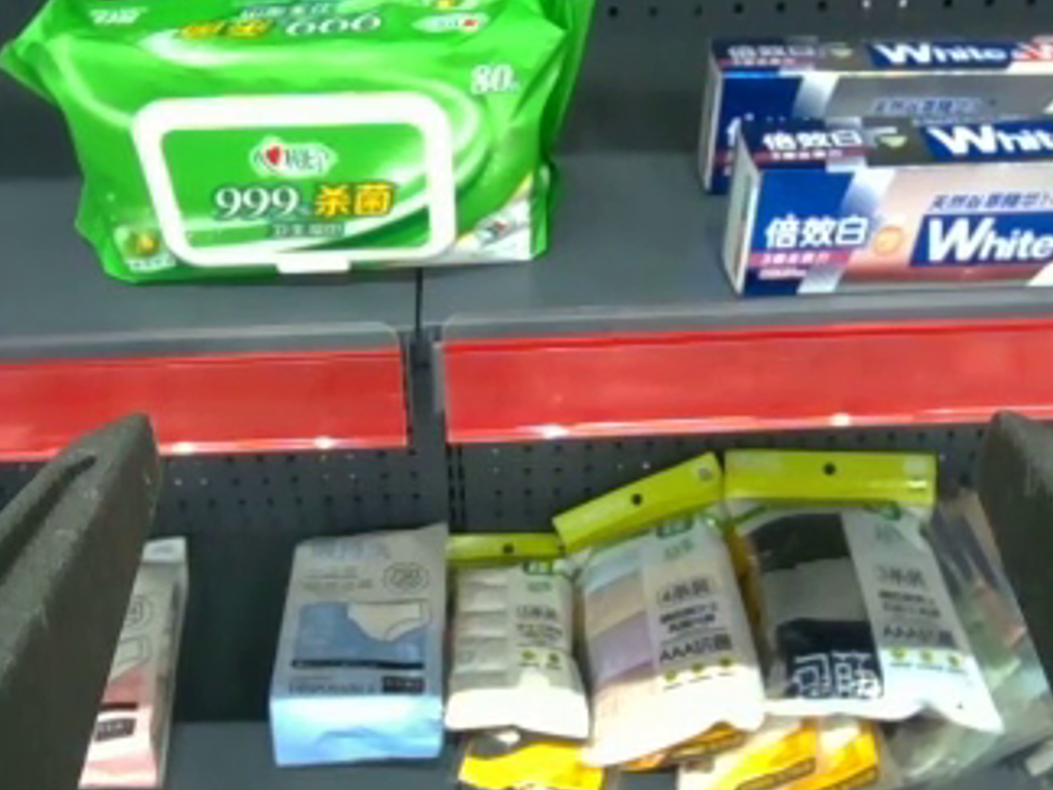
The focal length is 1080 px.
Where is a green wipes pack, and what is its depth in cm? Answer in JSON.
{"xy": [313, 118], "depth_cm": 38.7}
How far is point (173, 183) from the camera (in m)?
0.408
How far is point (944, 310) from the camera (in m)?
0.422
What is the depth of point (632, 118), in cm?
55.5
